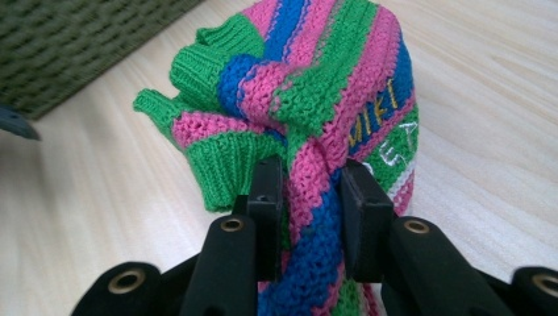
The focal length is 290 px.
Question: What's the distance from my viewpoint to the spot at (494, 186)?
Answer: approximately 6.2 inches

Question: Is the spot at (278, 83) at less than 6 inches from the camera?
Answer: yes

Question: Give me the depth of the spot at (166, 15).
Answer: approximately 11.3 inches

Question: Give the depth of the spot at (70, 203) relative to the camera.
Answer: approximately 9.2 inches

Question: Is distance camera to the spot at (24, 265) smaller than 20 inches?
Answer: yes

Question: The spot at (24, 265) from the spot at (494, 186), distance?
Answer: approximately 12.9 inches

